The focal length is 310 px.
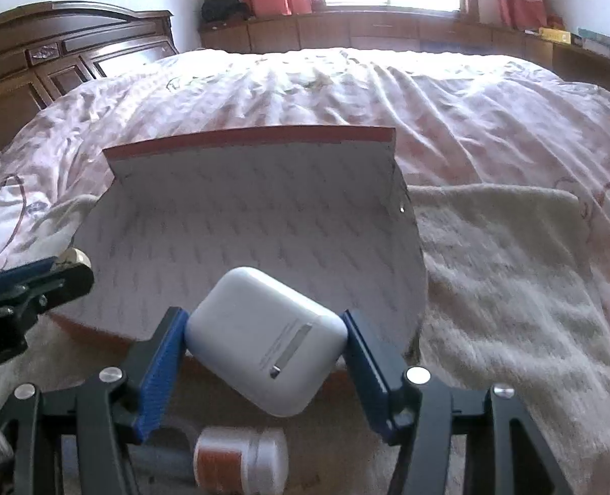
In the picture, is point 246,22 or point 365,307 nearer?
point 365,307

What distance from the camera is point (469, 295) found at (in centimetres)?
21.3

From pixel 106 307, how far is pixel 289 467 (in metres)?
0.201

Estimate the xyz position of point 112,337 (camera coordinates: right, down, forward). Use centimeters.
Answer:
(-12.3, 6.1, 16.7)

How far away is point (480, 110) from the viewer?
1.212 ft

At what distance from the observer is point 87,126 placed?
0.549 metres

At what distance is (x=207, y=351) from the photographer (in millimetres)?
101

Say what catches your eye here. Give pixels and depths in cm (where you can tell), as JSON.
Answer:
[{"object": "dark wooden headboard", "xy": [22, 56]}, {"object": "cream towel", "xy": [502, 273], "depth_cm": 22.1}, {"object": "orange label", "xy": [242, 462], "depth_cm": 12.2}, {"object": "white earbud case", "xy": [269, 339], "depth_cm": 10.0}]

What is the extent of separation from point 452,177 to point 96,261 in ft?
1.243

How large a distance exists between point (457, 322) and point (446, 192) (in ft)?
0.455

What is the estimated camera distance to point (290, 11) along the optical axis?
191.9cm

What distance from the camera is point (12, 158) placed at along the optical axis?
1.377 feet

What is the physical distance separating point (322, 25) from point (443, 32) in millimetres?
901

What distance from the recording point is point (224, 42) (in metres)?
1.959

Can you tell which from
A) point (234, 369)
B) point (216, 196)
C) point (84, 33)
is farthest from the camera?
point (84, 33)

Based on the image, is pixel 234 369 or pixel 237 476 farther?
pixel 237 476

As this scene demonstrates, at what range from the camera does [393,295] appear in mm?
220

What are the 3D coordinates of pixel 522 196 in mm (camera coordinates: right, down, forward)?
(226, -48, 258)
